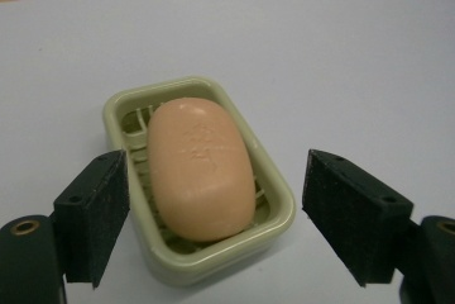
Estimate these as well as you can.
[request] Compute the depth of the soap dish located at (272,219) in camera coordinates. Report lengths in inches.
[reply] approximately 5.6 in
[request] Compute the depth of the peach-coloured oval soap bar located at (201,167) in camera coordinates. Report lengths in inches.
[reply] approximately 5.6 in
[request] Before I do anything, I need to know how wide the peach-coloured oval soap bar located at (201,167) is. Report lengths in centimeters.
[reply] approximately 5.5 cm
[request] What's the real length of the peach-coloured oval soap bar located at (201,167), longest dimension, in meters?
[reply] approximately 0.085 m
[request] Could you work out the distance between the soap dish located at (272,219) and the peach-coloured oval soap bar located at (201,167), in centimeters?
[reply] approximately 4.6 cm
